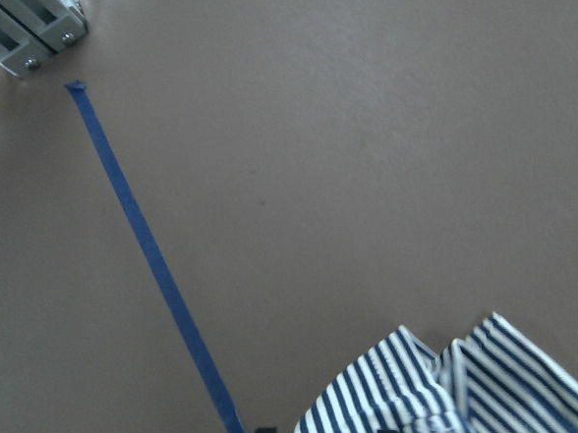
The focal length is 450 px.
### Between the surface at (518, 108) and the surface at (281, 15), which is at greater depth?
surface at (281, 15)

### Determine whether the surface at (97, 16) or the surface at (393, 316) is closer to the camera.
surface at (393, 316)

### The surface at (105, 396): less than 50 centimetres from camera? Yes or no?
yes

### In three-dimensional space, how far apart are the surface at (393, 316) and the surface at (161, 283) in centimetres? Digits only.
13.6

